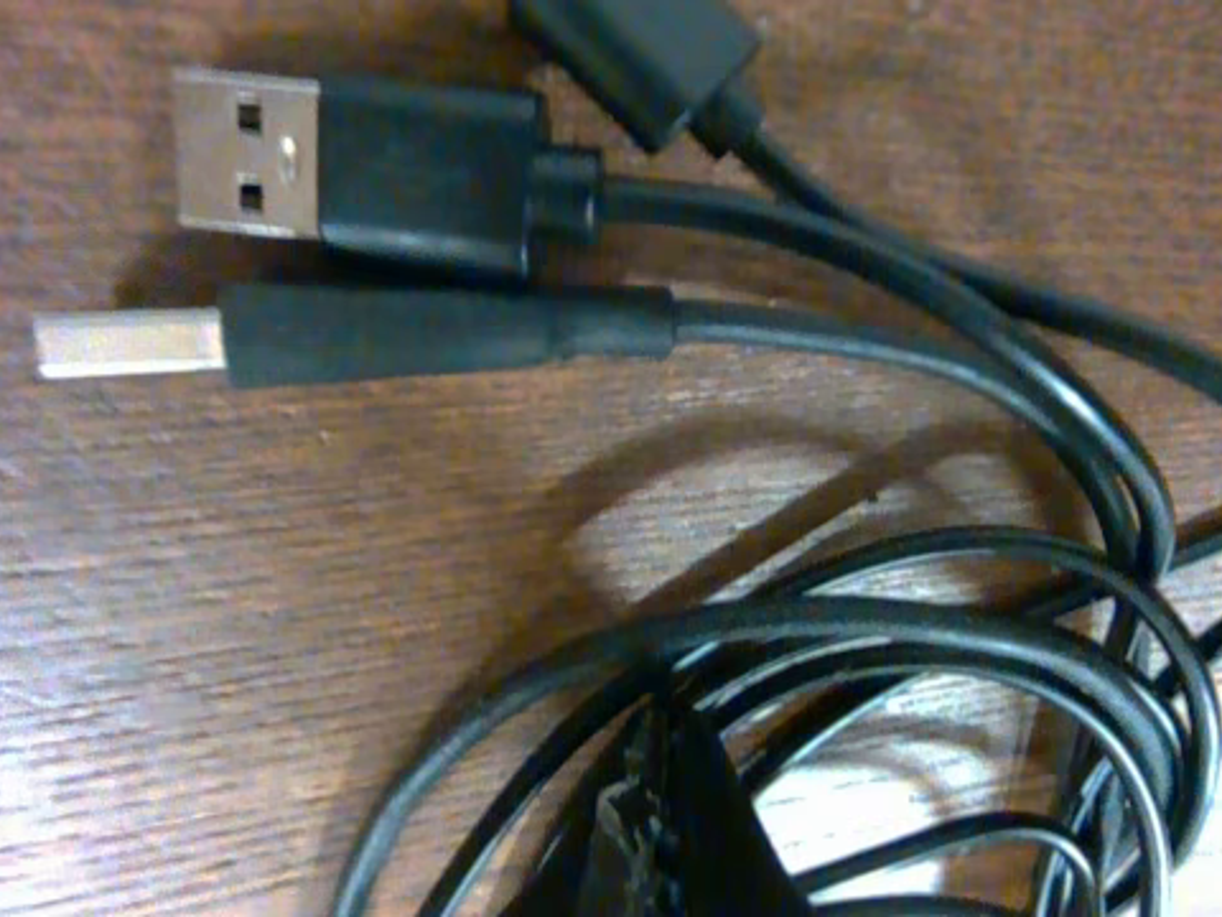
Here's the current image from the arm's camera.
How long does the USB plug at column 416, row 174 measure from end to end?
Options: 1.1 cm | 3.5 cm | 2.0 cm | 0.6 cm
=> 3.5 cm
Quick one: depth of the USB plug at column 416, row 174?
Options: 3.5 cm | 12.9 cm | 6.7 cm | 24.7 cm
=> 6.7 cm
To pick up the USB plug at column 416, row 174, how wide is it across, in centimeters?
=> 1.4 cm
